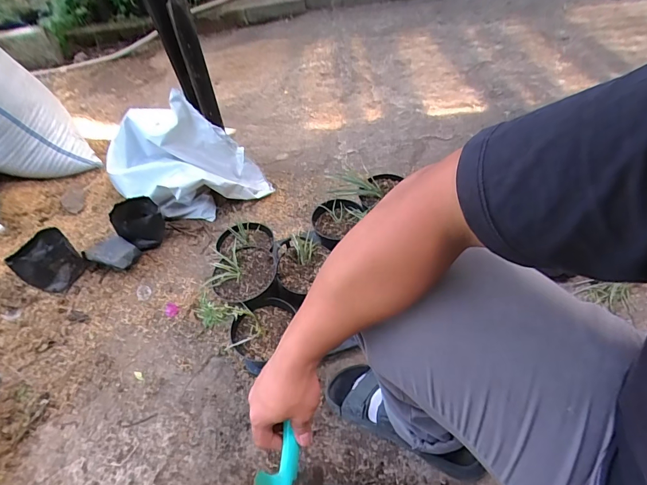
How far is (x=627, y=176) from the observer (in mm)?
187

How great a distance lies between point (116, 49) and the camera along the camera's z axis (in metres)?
2.125

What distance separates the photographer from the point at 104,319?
2.743 feet

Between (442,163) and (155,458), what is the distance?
67.7cm

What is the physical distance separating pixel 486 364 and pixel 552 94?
1.218m

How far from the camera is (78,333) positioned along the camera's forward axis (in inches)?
31.90

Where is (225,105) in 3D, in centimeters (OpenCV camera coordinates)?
(-38.5, -54.1, 147.5)

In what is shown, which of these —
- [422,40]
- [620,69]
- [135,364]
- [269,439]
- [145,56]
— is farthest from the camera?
[145,56]

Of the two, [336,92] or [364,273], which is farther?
[336,92]

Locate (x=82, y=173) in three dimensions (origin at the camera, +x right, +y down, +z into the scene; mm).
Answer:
(-768, -219, 1196)

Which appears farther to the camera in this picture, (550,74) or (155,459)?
(550,74)

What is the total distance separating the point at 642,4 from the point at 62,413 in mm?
2306

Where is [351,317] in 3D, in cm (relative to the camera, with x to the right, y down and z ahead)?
(2.3, 6.3, 31.6)

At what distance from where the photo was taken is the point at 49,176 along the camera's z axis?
1159mm

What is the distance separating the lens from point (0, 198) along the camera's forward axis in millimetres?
1089

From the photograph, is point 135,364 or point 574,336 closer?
point 574,336

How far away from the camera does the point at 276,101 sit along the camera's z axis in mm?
1505

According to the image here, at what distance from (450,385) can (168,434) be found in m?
0.547

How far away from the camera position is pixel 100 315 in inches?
33.21

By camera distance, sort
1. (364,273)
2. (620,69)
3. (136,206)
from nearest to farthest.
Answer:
(364,273)
(136,206)
(620,69)

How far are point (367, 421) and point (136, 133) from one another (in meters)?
0.922

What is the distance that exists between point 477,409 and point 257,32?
93.84 inches

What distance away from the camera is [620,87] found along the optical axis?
0.196m
